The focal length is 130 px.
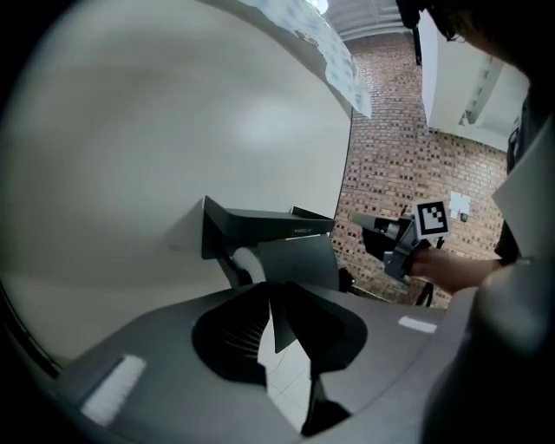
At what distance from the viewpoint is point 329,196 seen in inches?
14.91

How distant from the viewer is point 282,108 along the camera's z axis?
19.9 centimetres

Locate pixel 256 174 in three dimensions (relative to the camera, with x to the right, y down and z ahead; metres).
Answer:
(-0.037, -0.076, 0.208)

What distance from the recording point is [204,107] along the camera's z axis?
12.6 centimetres

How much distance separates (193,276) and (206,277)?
23 millimetres

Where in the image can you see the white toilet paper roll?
[249,263]

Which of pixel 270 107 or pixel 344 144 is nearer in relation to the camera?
pixel 270 107

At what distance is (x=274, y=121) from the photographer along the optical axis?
19.9 centimetres

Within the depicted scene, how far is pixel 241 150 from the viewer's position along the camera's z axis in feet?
0.591

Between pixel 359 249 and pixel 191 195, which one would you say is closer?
pixel 191 195

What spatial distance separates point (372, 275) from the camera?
157.7cm

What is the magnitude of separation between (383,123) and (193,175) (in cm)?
275.2

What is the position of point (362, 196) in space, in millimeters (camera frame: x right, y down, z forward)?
(1305, -371, 1804)

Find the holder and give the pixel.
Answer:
[270,228]

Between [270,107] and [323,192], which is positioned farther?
[323,192]

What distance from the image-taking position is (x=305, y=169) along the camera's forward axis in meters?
0.281

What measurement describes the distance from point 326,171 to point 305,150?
103 mm

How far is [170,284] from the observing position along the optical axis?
0.156 meters

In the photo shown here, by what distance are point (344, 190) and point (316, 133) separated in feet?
6.763
